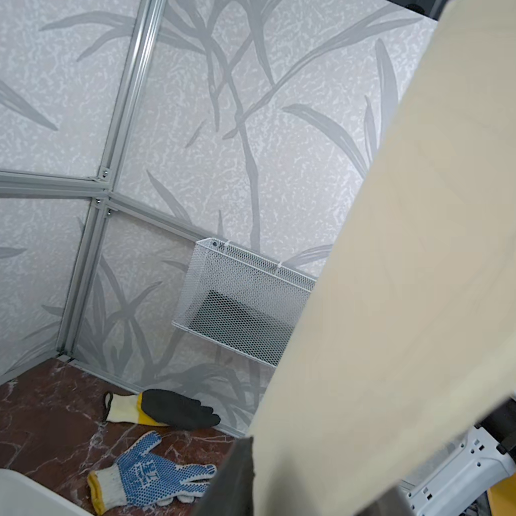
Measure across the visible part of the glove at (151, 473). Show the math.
Physical span ~ 13.1 cm
Opposite edges: (145, 434), (156, 504)
Span in the image = sqrt((156 - 145)**2 + (504 - 434)**2) = 71 px
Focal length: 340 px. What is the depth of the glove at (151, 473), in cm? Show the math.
Depth = focal length * physical span / span in the image = 340 * 13.1 / 71 = 62.7 cm
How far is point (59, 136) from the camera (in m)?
0.636
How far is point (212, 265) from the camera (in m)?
0.757
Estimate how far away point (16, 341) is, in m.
0.713
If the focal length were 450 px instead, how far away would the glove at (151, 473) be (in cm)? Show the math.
Depth = focal length * physical span / span in the image = 450 * 13.1 / 71 = 83.0 cm
